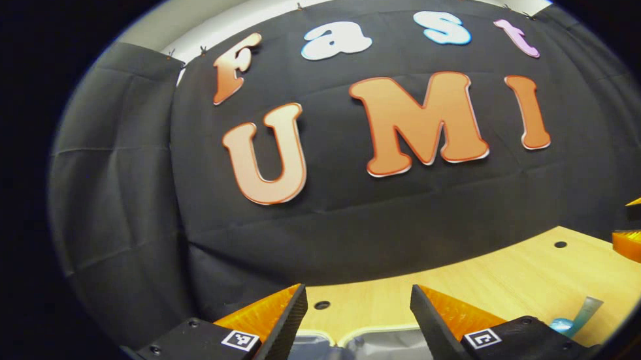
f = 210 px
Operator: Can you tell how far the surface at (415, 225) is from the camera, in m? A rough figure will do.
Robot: roughly 0.58 m
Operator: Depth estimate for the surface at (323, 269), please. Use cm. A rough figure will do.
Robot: roughly 69 cm
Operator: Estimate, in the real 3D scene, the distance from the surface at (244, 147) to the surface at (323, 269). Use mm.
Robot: roughly 557 mm
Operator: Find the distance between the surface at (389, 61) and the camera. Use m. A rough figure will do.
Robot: roughly 0.52 m
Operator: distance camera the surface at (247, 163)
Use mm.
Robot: roughly 684 mm
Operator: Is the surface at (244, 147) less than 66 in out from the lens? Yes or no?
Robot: yes
